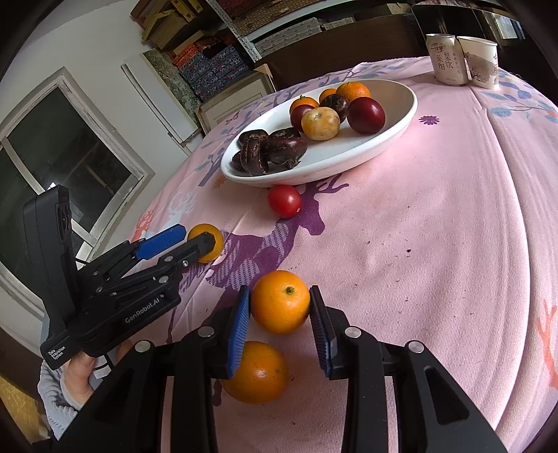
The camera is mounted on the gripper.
Q1. Viewing this photo upside down, on which side of the smooth red fruit @ (x=365, y=114) does the yellow fruit @ (x=279, y=301) appear: left or right? Format: JSON
A1. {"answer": "right"}

Q2. Suppose the image is a map with north at the bottom. Is the smooth red fruit @ (x=365, y=114) north of the yellow fruit @ (x=279, y=301)? Format: JSON
A2. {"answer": "no"}

Q3. If I poke the left side of the smooth red fruit @ (x=365, y=114), as seen in the image, does it move closer to the yellow fruit @ (x=279, y=301)? Format: JSON
A3. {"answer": "no"}

Q4. With fake shallow focus locked on the nearest part of the scene, which of the smooth red fruit @ (x=365, y=114) or the yellow fruit @ (x=279, y=301) would look softer? Format: JSON
A4. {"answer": "the smooth red fruit"}

